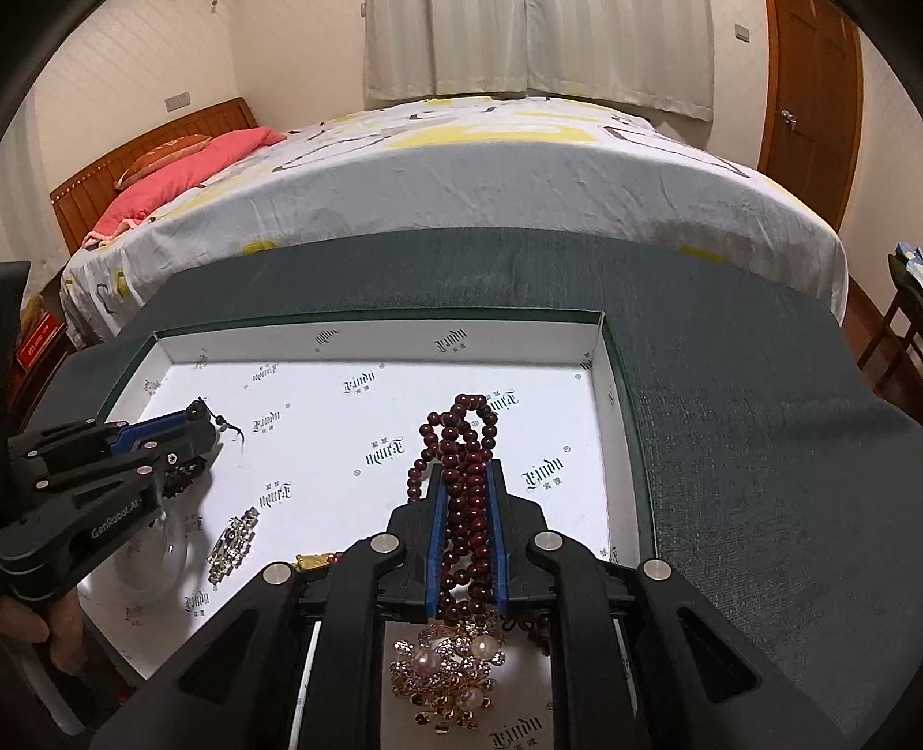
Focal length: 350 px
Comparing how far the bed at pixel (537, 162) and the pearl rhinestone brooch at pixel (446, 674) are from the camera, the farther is the bed.
